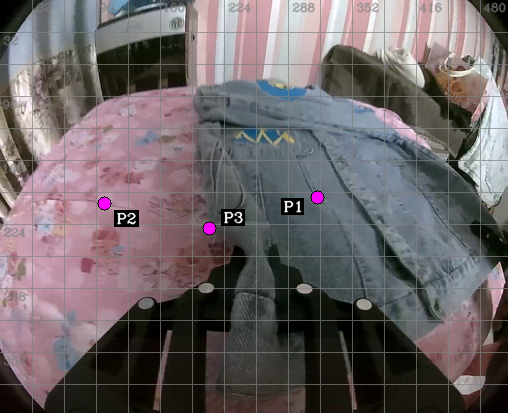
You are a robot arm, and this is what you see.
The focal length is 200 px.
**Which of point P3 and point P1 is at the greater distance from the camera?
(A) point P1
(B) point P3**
A

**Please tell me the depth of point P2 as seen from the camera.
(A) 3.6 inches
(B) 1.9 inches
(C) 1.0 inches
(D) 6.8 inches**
D

